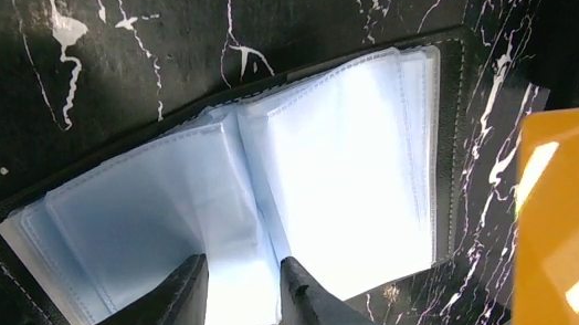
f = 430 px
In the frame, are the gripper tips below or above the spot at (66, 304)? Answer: Above
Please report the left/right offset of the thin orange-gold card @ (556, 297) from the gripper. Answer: Right 3.8 inches
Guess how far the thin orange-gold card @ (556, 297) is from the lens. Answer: ~5.1 inches
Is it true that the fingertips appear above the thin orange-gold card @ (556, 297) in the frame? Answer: Yes
